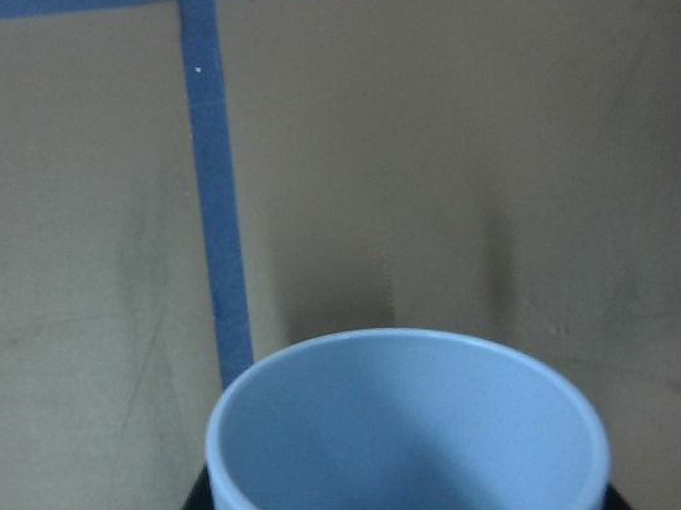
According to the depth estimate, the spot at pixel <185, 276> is 170 mm from the camera.
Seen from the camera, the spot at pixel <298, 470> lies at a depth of 155 mm.
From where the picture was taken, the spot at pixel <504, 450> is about 151 mm away.
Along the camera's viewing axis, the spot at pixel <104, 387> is 175 mm out.
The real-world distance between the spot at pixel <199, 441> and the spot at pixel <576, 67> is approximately 150 mm.
